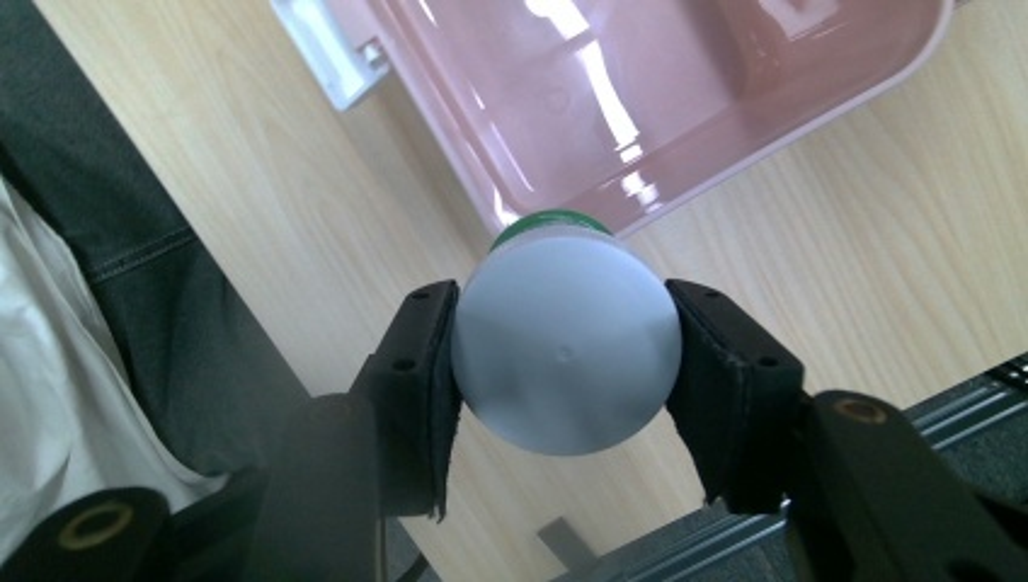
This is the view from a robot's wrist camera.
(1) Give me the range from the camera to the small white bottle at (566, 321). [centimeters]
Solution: 9 centimetres
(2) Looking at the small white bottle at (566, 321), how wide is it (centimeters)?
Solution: 4 centimetres
